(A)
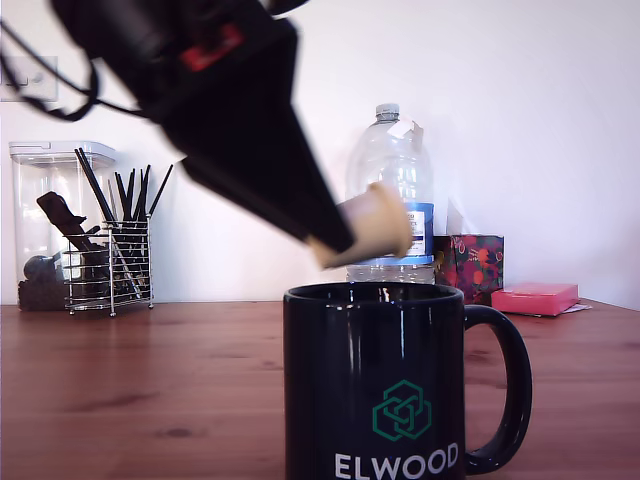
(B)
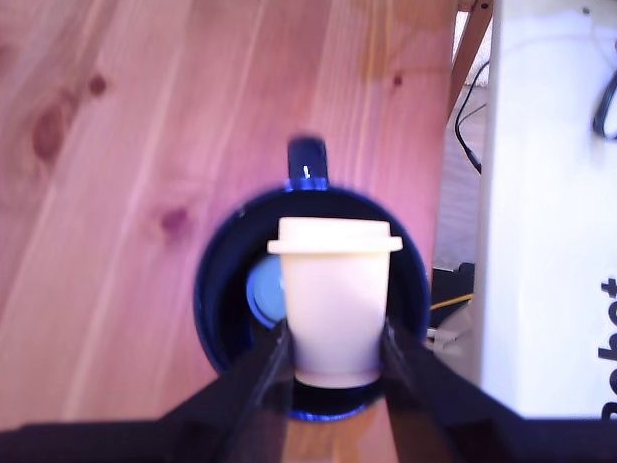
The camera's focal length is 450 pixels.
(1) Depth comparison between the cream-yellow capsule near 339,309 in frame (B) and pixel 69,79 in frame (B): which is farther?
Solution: Pixel 69,79 in frame (B) is further away.
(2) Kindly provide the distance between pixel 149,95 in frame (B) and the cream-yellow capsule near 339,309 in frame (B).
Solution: About 0.226 metres.
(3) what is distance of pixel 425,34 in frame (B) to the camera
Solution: Estimated at 0.306 metres.
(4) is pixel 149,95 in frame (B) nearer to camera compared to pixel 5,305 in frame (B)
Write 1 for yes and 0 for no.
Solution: 0
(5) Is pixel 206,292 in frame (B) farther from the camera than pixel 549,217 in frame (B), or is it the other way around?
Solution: Pixel 549,217 in frame (B).
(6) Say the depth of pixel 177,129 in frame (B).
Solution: Close to 0.278 metres.
